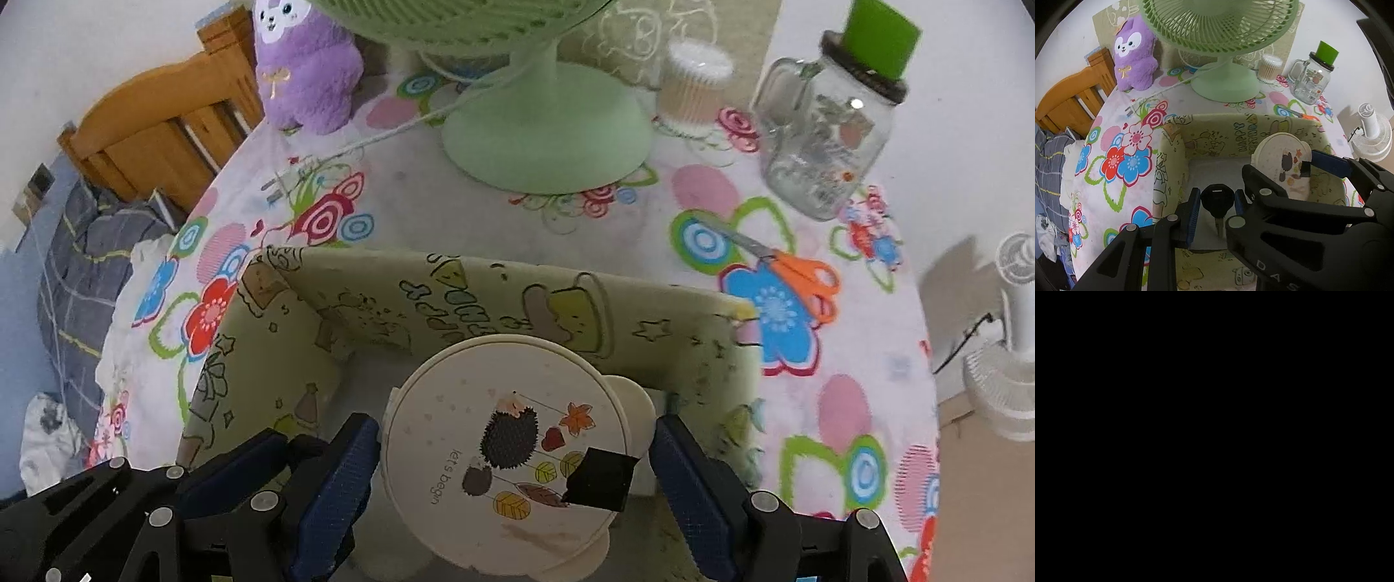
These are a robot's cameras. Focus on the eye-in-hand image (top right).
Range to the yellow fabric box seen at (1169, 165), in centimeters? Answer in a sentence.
The yellow fabric box seen at (1169, 165) is at a depth of 12 cm.
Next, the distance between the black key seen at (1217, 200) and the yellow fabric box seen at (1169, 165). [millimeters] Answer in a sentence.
The estimated distance from the yellow fabric box seen at (1169, 165) to the black key seen at (1217, 200) is 53 mm.
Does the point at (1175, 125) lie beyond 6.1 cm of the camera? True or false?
True
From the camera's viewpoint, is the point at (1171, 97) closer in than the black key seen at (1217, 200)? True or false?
False
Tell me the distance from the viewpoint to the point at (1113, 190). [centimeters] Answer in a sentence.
In camera coordinates, the point at (1113, 190) has a depth of 18 cm.
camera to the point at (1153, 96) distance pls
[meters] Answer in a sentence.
Relative to the camera, the point at (1153, 96) sits at a depth of 0.28 m.
